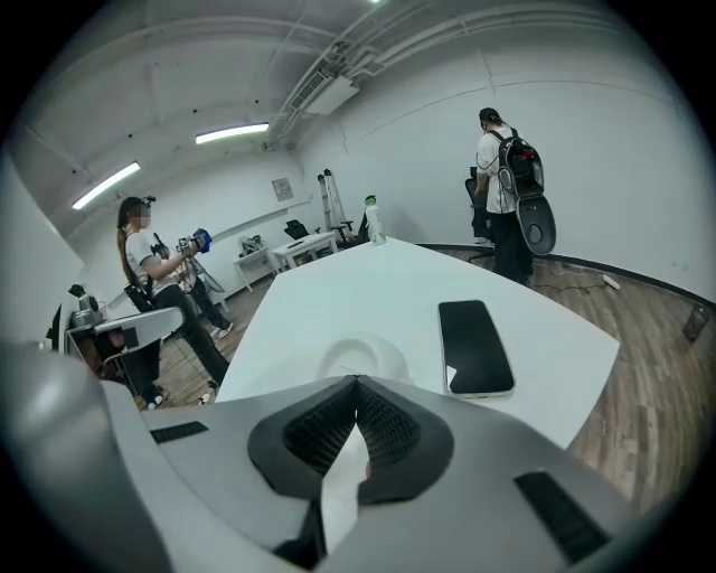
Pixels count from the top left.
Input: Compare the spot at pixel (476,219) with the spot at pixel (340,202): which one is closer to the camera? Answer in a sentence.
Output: The spot at pixel (476,219) is closest.
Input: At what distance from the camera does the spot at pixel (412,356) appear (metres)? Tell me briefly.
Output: Close to 0.24 meters.
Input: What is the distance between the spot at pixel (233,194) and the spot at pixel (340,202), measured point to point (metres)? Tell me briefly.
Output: Looks like 2.52 meters.
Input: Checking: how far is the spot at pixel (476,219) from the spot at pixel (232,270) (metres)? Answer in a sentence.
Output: I'd say 4.63 meters.
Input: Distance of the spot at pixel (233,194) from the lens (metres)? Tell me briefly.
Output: About 3.01 meters from the camera.
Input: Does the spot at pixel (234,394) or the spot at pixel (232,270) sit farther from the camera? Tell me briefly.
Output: Farther: the spot at pixel (232,270)
